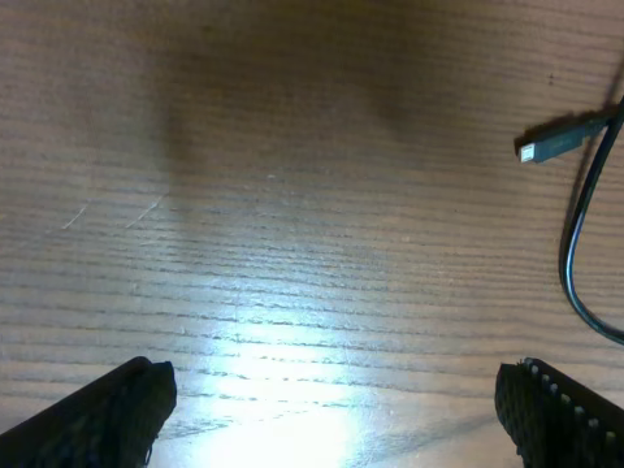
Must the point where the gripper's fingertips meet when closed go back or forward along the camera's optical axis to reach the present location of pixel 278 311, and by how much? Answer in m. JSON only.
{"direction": "forward", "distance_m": 0.076}

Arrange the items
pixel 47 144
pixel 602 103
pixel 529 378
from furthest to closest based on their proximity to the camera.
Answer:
pixel 602 103 > pixel 47 144 > pixel 529 378

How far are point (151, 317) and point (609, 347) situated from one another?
210mm

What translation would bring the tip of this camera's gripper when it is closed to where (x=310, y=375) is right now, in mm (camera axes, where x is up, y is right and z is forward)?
(-26, -6, 84)

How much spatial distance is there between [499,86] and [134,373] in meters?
0.159

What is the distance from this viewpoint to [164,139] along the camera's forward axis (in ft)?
0.499

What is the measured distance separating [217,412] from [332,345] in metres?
0.055

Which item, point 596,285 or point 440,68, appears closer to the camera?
point 440,68

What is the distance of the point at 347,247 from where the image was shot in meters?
0.169

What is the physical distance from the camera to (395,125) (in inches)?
6.33

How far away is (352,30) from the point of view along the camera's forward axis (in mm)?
152

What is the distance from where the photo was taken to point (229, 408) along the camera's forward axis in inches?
6.99

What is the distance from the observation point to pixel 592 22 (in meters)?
0.161

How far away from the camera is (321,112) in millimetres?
156

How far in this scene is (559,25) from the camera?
0.160 m

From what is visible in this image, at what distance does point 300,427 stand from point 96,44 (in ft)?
0.544

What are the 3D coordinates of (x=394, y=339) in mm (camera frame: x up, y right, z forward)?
(-46, 36, 180)

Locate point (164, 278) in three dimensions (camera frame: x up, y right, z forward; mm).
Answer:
(-17, -55, 163)

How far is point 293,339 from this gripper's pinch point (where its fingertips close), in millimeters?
81

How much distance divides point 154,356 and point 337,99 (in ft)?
0.399

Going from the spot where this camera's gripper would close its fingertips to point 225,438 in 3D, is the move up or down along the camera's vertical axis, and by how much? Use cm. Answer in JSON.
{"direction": "down", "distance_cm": 5.3}

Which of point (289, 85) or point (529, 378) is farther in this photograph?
point (289, 85)

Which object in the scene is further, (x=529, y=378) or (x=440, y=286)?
(x=440, y=286)

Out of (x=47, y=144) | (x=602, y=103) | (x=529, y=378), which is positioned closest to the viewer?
(x=529, y=378)

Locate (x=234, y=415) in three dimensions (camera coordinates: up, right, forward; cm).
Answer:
(-7.6, -3.2, 17.8)

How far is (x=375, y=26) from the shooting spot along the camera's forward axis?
15.2 centimetres

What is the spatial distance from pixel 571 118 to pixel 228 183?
142mm
